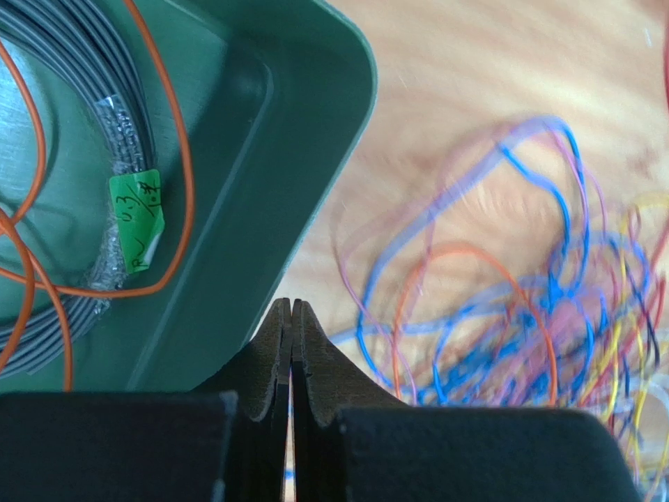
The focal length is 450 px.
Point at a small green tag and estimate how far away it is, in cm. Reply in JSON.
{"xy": [134, 187], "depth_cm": 13.7}
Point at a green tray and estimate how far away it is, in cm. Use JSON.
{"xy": [270, 63], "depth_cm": 14.1}
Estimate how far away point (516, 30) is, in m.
0.174
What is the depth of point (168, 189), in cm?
14.6
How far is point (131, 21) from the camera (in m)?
0.127
